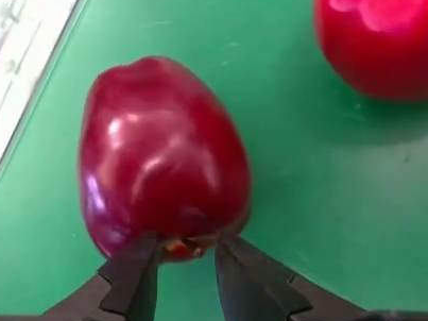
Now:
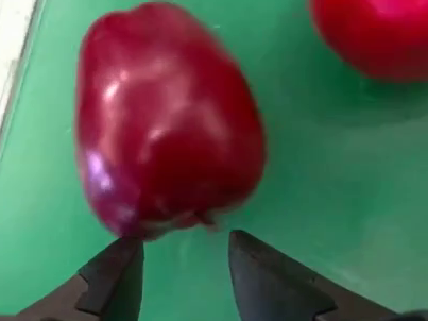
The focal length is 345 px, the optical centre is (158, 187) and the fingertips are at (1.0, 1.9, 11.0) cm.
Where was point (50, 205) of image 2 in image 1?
[54, 197]
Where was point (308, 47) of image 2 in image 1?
[314, 68]
